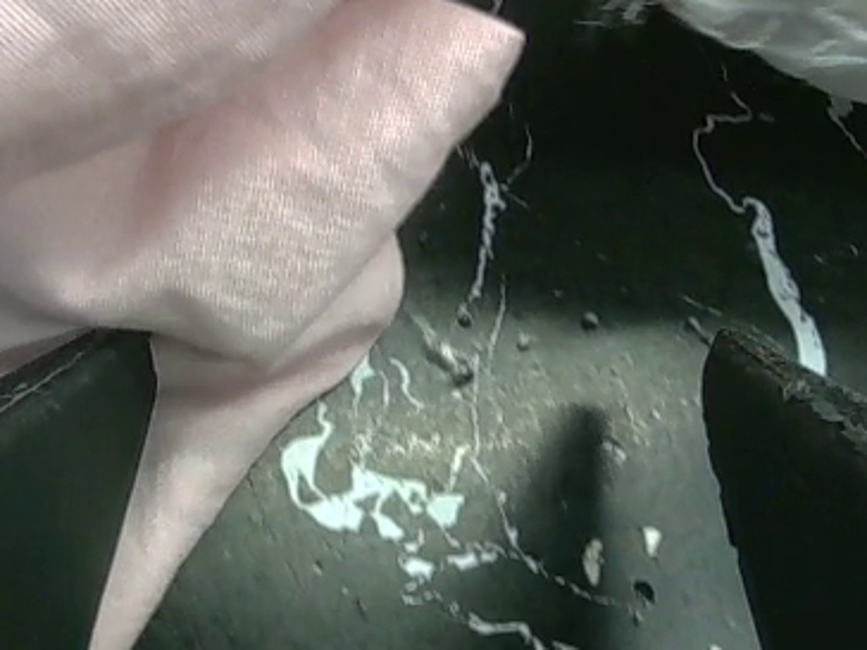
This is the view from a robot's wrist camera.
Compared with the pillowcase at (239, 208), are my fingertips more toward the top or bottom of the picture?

bottom

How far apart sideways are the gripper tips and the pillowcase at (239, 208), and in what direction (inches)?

0.9 left

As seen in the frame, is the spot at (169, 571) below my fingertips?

yes

